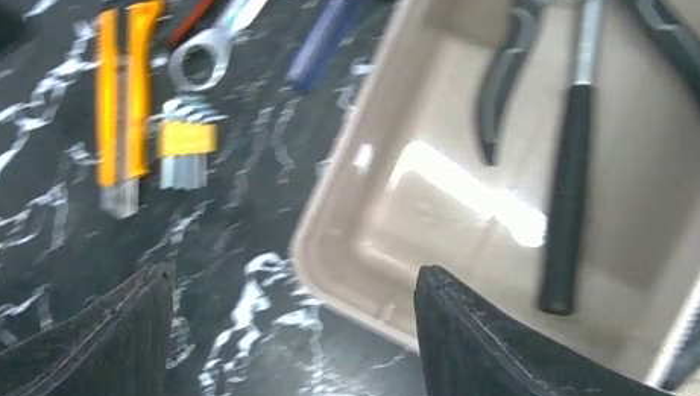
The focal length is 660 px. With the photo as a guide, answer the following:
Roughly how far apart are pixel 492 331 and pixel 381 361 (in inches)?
11.91

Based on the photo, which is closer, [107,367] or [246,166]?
[107,367]

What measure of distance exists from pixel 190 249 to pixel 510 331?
0.332 meters

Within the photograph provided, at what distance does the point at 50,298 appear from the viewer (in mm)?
418

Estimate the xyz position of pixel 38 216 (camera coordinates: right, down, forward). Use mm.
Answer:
(-207, 12, 422)

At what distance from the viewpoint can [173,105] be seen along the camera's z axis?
413 millimetres

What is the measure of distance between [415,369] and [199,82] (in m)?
0.222

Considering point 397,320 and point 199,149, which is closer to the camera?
point 397,320

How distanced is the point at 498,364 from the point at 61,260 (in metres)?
0.390

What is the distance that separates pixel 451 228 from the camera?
1.283 ft

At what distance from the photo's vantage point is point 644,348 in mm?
245

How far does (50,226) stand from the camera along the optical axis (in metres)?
0.421

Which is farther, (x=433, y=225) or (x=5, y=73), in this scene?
(x=5, y=73)

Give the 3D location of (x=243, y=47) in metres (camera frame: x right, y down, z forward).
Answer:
(-0.068, -0.095, 0.412)

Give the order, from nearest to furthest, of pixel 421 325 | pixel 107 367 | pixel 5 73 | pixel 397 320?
pixel 107 367 → pixel 421 325 → pixel 397 320 → pixel 5 73

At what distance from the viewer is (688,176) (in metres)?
0.382

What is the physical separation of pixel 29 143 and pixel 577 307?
14.14 inches

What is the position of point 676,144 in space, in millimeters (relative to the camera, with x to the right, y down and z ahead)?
(183, -30, 383)

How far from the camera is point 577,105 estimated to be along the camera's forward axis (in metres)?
0.375

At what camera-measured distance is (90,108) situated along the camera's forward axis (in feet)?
1.382

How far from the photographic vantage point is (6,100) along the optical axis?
0.427m

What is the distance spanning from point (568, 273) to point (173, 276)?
0.770 ft

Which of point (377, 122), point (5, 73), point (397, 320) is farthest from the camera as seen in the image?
point (5, 73)
